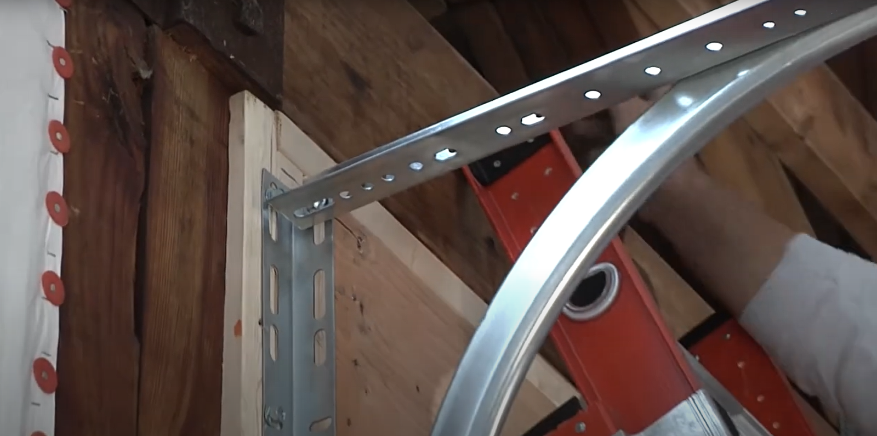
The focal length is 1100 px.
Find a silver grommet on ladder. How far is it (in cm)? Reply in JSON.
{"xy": [594, 293], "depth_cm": 78.8}
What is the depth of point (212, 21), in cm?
70.5
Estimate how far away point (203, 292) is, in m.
0.694
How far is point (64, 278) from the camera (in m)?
0.612
